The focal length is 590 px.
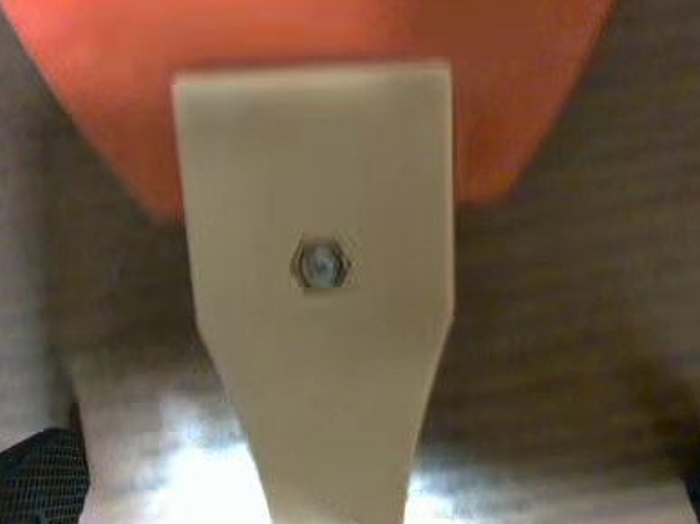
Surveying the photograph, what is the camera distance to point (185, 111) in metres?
0.07

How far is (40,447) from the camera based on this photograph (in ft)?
0.28

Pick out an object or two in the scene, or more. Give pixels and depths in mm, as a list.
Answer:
- scraper [317, 266]: 75 mm

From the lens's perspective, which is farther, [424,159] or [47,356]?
[47,356]

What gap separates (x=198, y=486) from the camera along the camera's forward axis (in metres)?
0.10

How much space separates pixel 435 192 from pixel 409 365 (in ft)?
0.08

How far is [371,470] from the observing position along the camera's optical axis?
0.08 metres

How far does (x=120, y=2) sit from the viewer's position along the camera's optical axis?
7.4cm

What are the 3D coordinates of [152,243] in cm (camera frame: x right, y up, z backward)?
(-3.1, 0.3, -9.2)

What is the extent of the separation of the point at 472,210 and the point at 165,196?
4.5 centimetres

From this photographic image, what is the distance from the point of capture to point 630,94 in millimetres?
86

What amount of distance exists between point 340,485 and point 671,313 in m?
0.06

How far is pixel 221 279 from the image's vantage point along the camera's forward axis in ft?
0.25

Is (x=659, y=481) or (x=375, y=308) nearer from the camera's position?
(x=375, y=308)

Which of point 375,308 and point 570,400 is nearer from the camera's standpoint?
point 375,308

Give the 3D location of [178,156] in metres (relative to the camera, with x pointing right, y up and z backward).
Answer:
(-0.023, 0.014, -0.078)

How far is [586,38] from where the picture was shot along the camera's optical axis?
7.4 centimetres

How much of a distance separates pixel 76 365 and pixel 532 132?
0.260ft
